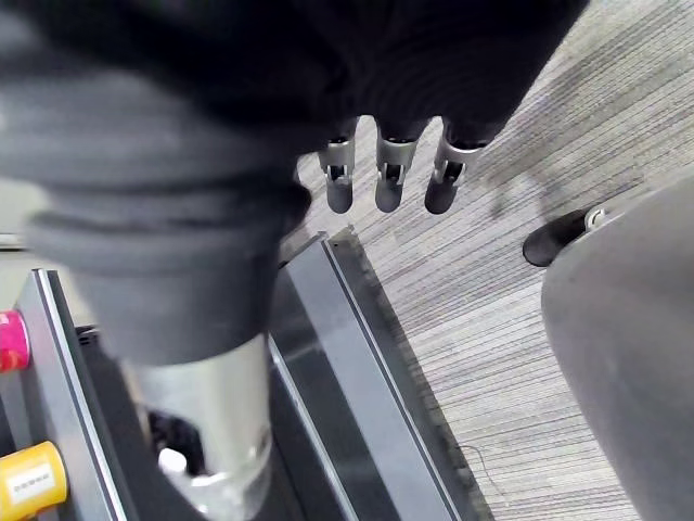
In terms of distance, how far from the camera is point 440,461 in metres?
0.555

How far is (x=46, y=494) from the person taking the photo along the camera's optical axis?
0.275 metres

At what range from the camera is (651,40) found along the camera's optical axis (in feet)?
1.426

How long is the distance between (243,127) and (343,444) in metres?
0.644

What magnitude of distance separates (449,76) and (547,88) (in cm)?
58.3

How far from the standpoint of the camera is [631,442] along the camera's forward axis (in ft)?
0.473

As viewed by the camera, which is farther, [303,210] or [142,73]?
[303,210]

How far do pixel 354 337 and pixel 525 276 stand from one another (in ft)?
0.999

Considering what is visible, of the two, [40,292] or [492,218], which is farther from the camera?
[492,218]

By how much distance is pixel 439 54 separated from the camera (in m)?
0.063

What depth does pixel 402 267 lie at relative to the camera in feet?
2.146

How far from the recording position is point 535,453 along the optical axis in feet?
1.848

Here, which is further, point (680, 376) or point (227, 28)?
point (680, 376)

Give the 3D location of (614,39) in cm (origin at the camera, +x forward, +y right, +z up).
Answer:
(45.6, 39.3, 33.4)

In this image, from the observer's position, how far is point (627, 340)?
15.1 centimetres

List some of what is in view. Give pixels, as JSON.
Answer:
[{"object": "pink can", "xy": [10, 338]}]

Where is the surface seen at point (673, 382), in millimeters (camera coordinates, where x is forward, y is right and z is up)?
(126, 132, -43)
